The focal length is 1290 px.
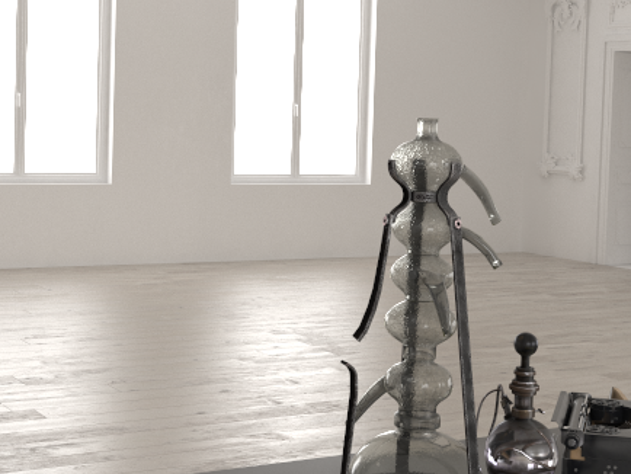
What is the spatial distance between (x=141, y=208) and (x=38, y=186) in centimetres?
112

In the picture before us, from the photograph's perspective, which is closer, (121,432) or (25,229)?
(121,432)

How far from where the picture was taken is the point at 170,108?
524 inches

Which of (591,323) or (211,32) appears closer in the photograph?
(591,323)

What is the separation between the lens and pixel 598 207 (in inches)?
574

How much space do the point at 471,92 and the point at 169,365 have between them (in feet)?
26.9

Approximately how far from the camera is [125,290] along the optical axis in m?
11.3

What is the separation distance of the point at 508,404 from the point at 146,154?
11.3 meters

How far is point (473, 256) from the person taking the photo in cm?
1505

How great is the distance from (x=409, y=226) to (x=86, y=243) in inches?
449

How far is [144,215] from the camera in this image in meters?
13.3

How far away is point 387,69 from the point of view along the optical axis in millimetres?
14601

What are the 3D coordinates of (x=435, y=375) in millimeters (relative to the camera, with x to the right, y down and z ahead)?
(172, 198, 1849)

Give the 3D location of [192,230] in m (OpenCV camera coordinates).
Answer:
(-1.29, -0.07, 13.56)

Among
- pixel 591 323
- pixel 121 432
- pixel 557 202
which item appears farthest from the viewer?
pixel 557 202

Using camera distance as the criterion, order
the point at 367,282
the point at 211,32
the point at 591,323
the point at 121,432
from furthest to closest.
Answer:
the point at 211,32, the point at 367,282, the point at 591,323, the point at 121,432

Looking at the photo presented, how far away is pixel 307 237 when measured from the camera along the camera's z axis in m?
14.3

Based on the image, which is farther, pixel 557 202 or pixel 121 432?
pixel 557 202

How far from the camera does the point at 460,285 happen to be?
71.7 inches

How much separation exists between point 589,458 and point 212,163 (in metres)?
11.4

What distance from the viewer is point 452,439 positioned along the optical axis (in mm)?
1891

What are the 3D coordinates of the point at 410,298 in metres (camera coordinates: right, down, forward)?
(0.14, 0.09, 1.86)

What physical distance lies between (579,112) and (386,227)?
13.4 metres
